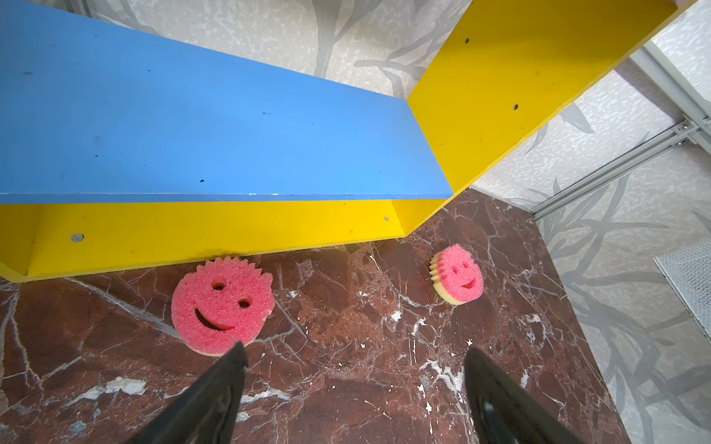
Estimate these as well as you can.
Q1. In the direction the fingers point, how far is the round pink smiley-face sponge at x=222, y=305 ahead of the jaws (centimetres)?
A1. Roughly 14.9 centimeters.

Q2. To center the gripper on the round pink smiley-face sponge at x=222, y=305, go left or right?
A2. Left.

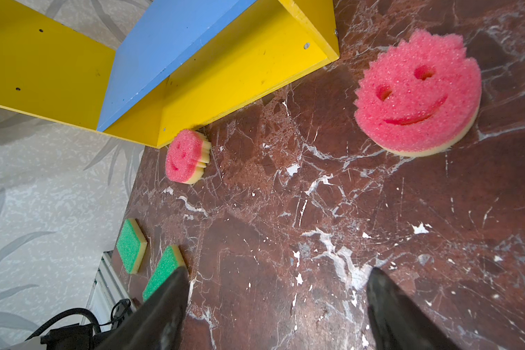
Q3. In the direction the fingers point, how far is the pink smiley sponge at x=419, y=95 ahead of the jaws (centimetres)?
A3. Roughly 13.8 centimeters.

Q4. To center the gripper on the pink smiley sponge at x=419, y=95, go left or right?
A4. Right.

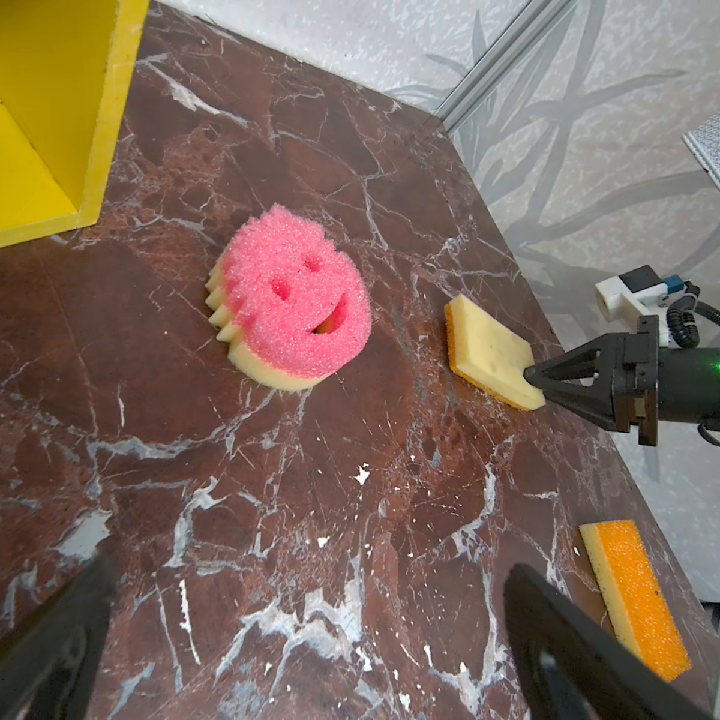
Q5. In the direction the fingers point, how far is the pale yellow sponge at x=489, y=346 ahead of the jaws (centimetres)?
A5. Roughly 27.4 centimeters.

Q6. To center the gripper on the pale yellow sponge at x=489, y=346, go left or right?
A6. Right.

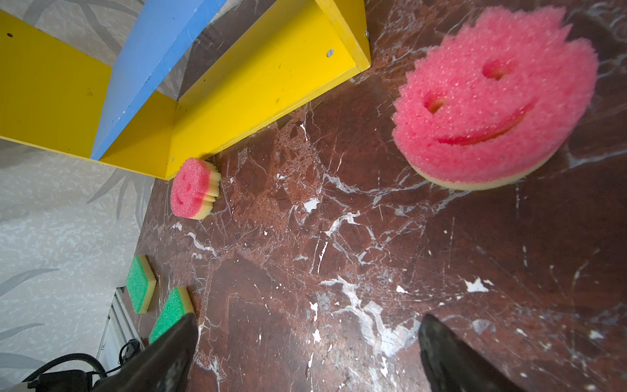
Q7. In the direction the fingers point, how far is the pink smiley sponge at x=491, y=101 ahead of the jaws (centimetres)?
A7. Roughly 8.1 centimeters.

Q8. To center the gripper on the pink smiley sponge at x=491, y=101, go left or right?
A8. Right.

